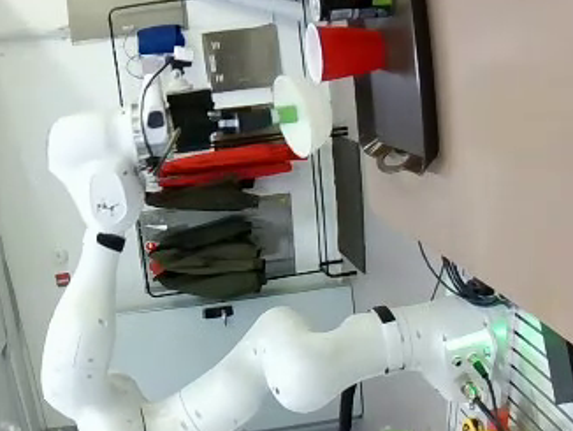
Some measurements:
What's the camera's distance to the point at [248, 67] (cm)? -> 353.8 cm
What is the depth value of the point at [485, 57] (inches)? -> 27.1 in
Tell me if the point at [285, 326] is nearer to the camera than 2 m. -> Yes
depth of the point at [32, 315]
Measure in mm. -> 3844 mm
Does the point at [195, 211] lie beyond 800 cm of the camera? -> No
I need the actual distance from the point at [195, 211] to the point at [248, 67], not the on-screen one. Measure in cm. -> 95.6 cm
